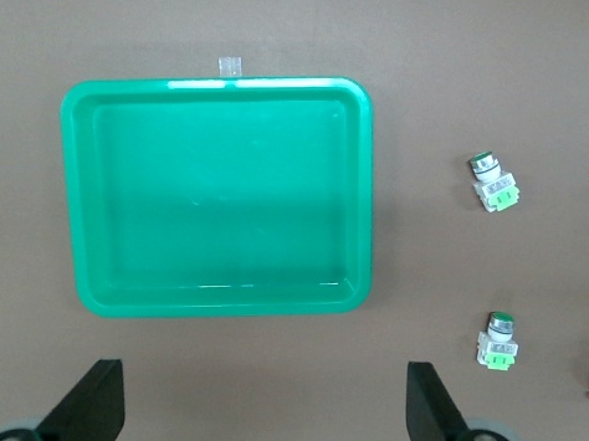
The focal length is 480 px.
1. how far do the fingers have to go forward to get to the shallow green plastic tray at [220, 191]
Approximately 39.5 centimeters.
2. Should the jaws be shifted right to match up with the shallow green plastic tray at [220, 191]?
no
